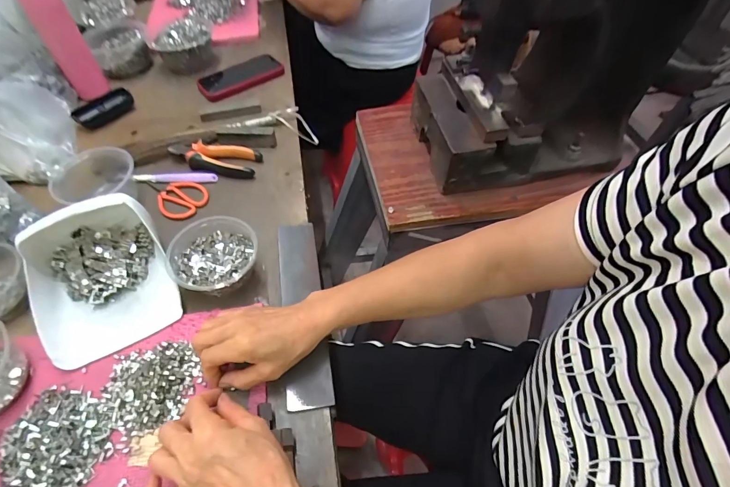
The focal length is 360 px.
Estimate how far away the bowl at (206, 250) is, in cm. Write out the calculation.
Opposite edges: (166, 254), (256, 254)
True size across the view ≈ 11.3 cm
Apparent size = 256 − 166 = 90 px
Distance = focal length × true size ÷ apparent size = 360 × 11.3 ÷ 90 = 45.2 cm
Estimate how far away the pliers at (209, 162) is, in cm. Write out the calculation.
Opposite edges: (168, 149), (262, 161)
True size across the view ≈ 15.4 cm
Apparent size = √((262 − 168)² + (161 − 149)²) = 95 px
Distance = focal length × true size ÷ apparent size = 360 × 15.4 ÷ 95 = 58.4 cm
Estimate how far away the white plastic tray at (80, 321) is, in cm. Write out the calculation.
Opposite edges: (67, 205), (122, 349)
True size across the view ≈ 18.1 cm
Apparent size = √((122 − 67)² + (349 − 205)²) = 154 px
Distance = focal length × true size ÷ apparent size = 360 × 18.1 ÷ 154 = 42.3 cm
